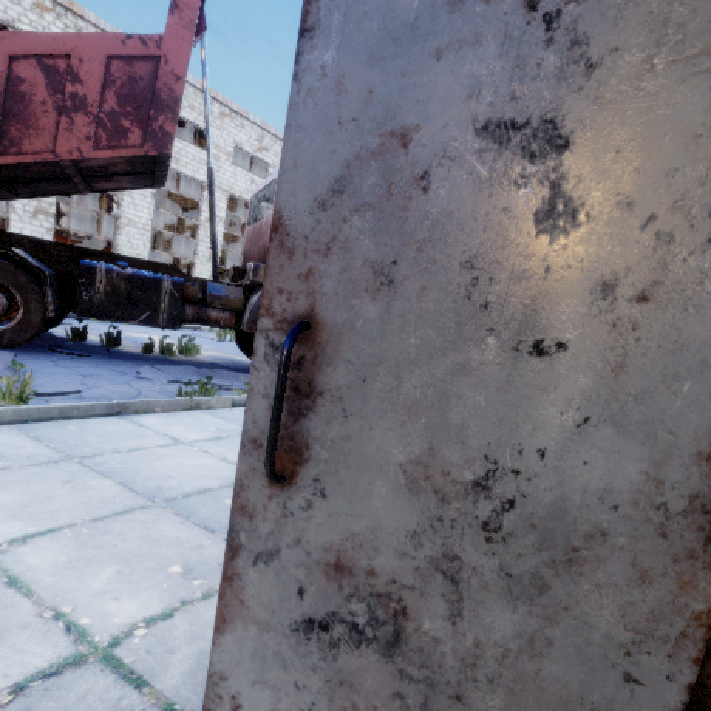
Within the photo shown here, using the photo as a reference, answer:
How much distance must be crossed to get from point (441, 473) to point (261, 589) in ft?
2.07

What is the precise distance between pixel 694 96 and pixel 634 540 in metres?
0.87

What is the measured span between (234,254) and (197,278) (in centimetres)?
3323

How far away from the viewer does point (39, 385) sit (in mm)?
5805

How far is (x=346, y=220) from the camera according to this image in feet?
4.07

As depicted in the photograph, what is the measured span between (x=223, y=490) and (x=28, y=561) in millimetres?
1401

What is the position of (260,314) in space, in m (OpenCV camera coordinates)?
(-0.25, -0.10, 1.33)

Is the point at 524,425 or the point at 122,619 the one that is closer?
the point at 524,425

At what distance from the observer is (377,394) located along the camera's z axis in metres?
1.21

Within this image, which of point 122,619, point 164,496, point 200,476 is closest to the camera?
point 122,619

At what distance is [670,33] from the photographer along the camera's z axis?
0.98 m

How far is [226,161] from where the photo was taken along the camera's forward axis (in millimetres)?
28929

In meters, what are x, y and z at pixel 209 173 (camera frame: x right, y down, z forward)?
(-2.54, -3.13, 9.17)

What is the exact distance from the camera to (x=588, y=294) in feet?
3.38

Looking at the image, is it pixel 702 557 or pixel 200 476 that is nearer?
pixel 702 557

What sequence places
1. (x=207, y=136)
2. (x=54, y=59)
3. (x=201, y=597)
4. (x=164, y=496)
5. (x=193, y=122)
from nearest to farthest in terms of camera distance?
(x=201, y=597)
(x=164, y=496)
(x=54, y=59)
(x=207, y=136)
(x=193, y=122)

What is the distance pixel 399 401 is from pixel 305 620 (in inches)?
26.2

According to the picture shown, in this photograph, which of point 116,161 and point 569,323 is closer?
point 569,323

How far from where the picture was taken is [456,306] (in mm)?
1135

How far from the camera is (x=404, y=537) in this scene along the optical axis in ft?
3.87

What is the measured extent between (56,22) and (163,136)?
19.0 meters

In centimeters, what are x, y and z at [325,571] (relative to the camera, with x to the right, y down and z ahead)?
(-8, 57, 126)

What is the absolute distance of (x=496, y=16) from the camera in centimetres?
111
